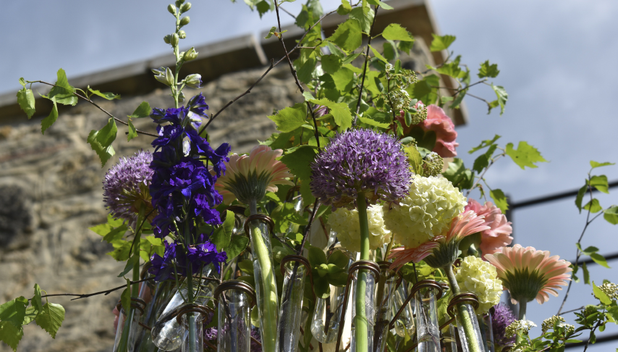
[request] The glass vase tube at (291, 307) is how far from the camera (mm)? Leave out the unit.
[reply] 692
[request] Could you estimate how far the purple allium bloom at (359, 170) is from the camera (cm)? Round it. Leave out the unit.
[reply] 67
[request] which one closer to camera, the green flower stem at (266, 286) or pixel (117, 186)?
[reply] green flower stem at (266, 286)
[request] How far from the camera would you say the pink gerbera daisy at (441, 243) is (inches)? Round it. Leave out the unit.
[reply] 28
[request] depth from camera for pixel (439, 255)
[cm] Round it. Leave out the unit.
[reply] 72
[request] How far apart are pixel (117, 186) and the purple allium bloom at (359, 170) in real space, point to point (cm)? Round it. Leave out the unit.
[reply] 29
